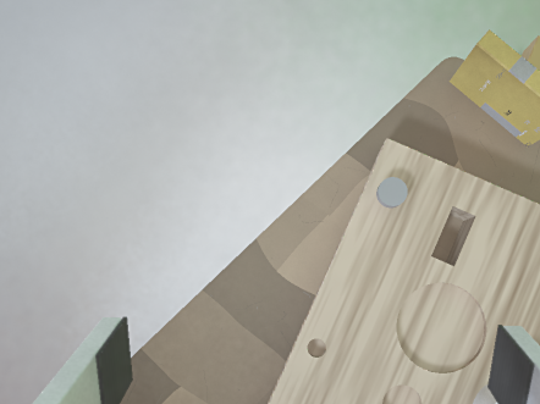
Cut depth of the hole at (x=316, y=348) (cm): 0.6
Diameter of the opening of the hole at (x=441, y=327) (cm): 5.1
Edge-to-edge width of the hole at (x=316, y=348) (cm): 1.1
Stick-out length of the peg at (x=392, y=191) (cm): 0.7
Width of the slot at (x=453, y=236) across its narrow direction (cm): 1.4
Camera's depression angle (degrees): 80
